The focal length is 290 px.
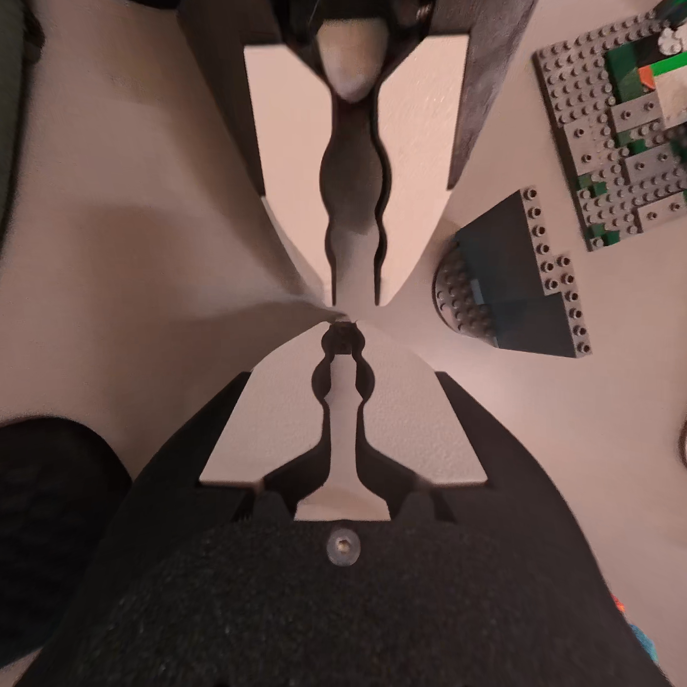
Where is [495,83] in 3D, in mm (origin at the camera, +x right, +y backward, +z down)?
(47, -90, -81)

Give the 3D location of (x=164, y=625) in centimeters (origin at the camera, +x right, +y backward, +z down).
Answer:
(-2.5, -4.1, 4.0)

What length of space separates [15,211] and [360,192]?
20.1cm

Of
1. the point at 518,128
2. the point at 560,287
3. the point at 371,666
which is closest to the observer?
the point at 371,666

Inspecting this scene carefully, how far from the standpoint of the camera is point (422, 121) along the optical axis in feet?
0.31

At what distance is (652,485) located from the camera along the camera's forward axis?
20.8 centimetres

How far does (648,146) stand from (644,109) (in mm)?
22

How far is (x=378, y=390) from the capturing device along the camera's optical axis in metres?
0.09

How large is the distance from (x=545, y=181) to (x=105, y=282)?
0.28 m

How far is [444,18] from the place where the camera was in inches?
3.24

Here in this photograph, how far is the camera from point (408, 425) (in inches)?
3.02

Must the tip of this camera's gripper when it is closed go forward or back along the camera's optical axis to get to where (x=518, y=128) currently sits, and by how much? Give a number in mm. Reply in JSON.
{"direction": "forward", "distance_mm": 39}

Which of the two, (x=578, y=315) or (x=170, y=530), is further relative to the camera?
(x=578, y=315)

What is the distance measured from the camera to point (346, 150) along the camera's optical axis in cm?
17.7

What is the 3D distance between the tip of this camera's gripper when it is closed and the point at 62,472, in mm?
178

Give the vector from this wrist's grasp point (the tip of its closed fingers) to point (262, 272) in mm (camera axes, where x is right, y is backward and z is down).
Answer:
(-50, -35, -35)

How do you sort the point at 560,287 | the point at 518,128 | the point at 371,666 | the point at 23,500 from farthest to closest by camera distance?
the point at 518,128 → the point at 23,500 → the point at 560,287 → the point at 371,666

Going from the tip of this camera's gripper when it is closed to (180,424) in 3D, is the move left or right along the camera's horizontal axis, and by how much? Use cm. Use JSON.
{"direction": "left", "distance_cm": 10.3}

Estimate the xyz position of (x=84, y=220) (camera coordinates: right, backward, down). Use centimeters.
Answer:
(-15.2, -16.9, -7.2)

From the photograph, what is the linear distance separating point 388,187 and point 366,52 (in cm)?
4.5

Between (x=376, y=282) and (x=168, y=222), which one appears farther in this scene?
(x=168, y=222)

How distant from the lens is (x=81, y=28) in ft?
0.53

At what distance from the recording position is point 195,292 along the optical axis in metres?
0.18

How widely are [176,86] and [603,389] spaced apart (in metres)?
0.33

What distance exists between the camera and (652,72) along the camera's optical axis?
180mm

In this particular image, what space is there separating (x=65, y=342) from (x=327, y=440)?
7.61 inches

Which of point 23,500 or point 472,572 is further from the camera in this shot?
point 23,500
